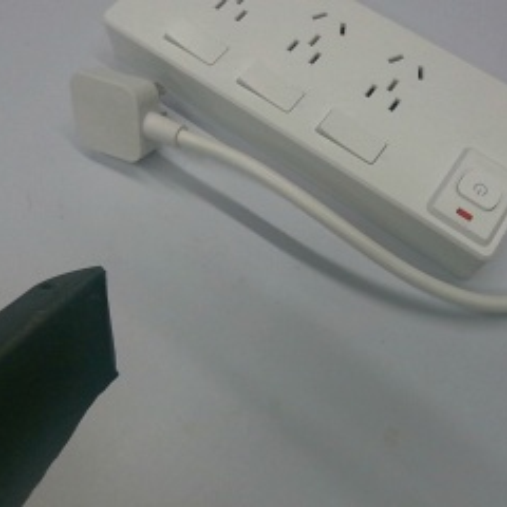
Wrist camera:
Operator: When the wrist drifts right in the image from above the power button at (x=480, y=186), is it going toward or away from the power strip?
Robot: Away from
Operator: To correct an aim that landed on the power strip when the power button at (x=480, y=186) was the target, which way in the image should it move, right or left?
Robot: Right
